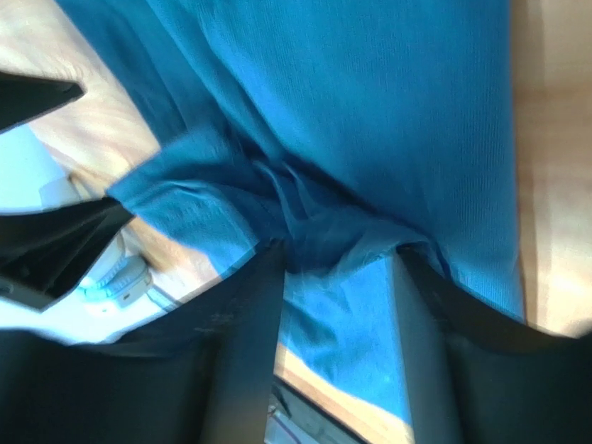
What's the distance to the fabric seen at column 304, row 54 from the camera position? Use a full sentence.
The fabric seen at column 304, row 54 has a depth from the camera of 13.9 cm.
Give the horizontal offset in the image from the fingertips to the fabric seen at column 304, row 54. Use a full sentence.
Taken left-right from the claw, the fabric seen at column 304, row 54 is located 1.0 cm left.
